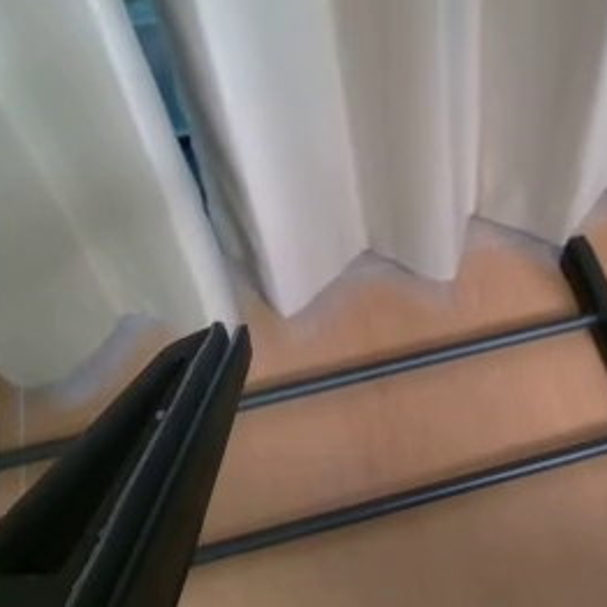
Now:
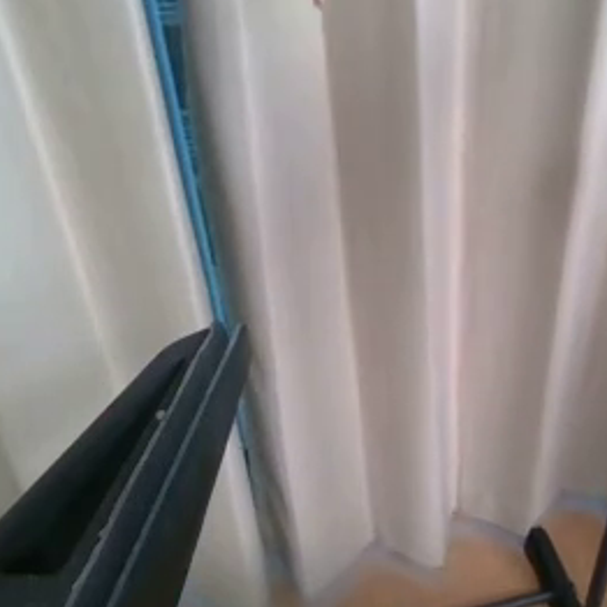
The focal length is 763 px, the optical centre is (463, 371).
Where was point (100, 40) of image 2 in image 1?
out of view
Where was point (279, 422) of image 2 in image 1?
[203, 38]
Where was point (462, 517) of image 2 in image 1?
[481, 221]
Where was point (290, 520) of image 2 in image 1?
[246, 206]
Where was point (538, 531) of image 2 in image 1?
[579, 241]
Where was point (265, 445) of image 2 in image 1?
[191, 84]
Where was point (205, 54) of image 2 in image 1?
out of view
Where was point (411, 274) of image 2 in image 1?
out of view
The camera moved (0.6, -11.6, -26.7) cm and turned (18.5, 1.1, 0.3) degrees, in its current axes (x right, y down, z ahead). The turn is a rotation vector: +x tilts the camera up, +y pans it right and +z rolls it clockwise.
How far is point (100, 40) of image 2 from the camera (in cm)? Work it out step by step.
In image 1: out of view, so can't triangulate
Estimated depth ≈ 58.3 cm
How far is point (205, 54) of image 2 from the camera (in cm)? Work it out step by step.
In image 1: out of view, so can't triangulate
Estimated depth ≈ 61.1 cm
